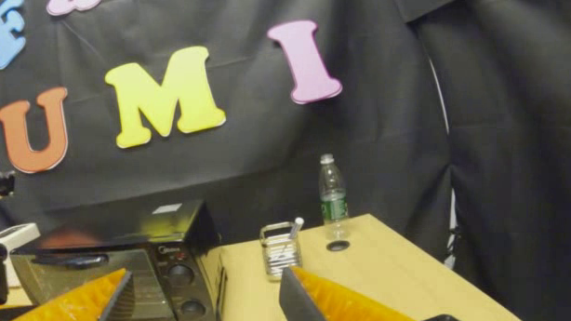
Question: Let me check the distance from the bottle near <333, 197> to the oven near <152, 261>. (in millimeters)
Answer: 432 mm

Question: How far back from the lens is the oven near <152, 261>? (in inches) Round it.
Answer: 14 in

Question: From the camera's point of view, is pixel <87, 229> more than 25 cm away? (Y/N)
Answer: Y

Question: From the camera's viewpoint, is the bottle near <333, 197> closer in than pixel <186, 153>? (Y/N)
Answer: Y

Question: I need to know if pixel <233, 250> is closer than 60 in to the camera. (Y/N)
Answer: Y

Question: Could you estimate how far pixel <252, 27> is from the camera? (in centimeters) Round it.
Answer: 88 cm

